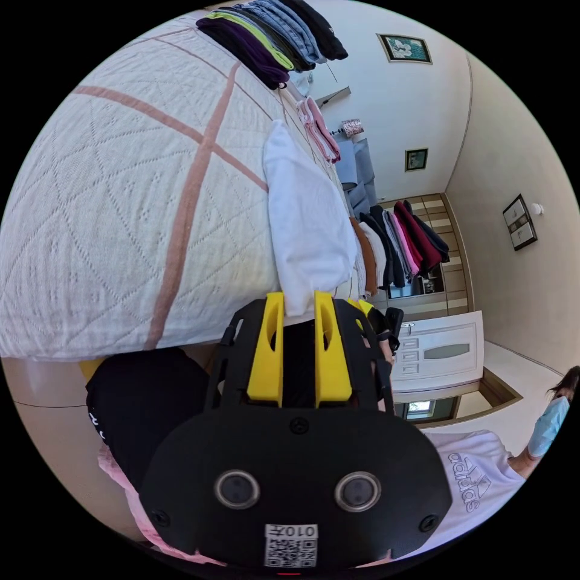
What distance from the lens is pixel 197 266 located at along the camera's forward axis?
3.86 inches

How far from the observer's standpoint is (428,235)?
0.52 meters

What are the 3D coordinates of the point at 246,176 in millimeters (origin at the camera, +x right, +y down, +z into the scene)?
(-42, -109, 129)

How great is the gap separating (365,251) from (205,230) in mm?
686

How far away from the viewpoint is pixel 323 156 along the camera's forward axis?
58.3 centimetres

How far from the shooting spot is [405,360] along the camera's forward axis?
172.5cm

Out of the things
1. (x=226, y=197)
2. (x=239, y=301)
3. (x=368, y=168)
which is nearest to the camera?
(x=226, y=197)

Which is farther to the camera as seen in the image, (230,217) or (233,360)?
(230,217)

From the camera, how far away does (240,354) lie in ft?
0.25

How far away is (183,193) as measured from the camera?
8.0 cm

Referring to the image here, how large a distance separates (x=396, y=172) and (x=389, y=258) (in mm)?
2944

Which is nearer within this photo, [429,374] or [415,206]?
[429,374]

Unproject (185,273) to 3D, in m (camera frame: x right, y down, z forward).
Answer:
(-0.066, -0.014, 0.092)

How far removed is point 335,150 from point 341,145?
5.248 feet

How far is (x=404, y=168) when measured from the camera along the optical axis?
2055mm

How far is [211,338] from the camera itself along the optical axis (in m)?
0.15

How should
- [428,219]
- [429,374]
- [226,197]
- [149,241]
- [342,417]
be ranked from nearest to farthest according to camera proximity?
1. [342,417]
2. [149,241]
3. [226,197]
4. [429,374]
5. [428,219]

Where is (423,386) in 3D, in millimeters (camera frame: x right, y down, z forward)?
(1626, 1137, 1548)

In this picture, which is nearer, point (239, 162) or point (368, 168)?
point (239, 162)

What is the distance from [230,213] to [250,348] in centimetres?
9.7

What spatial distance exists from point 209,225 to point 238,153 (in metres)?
0.09

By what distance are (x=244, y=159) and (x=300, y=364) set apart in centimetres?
38.4

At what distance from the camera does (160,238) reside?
7.3 centimetres
